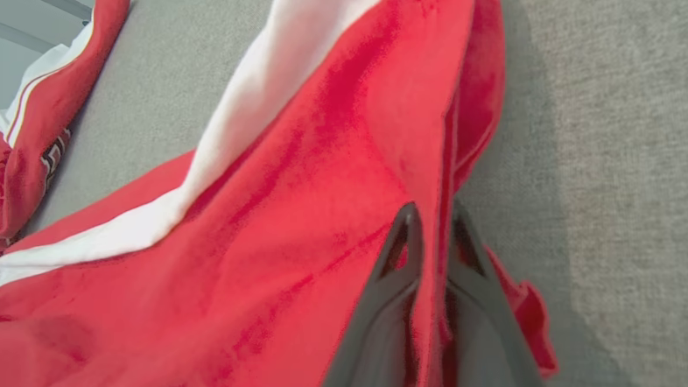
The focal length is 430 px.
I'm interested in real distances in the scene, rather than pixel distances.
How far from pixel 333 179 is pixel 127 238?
129 millimetres

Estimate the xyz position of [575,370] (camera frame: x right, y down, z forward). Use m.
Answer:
(0.049, 0.038, 0.087)

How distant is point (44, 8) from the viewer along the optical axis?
0.975 meters

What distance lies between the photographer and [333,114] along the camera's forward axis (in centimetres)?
14.7

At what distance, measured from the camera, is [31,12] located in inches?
37.79

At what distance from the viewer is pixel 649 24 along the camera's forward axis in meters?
0.088

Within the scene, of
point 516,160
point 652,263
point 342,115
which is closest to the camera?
point 652,263

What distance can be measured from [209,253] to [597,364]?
0.143 metres

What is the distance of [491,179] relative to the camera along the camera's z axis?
0.106 meters

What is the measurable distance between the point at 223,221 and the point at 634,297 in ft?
0.467

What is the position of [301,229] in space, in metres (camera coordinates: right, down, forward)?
(-0.013, 0.012, 0.147)

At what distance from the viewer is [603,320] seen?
8.4cm

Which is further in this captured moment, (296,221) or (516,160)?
(296,221)

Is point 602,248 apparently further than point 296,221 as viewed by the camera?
No

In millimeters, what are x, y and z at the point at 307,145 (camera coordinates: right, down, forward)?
(-12, -17, 154)

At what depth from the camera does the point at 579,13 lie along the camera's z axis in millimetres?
100

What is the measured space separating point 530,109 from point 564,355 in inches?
2.31

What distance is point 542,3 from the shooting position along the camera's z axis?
10.7cm

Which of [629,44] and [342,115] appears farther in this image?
[342,115]

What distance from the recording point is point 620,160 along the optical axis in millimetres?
87

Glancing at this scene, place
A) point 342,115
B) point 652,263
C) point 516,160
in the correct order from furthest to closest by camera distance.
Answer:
point 342,115 → point 516,160 → point 652,263
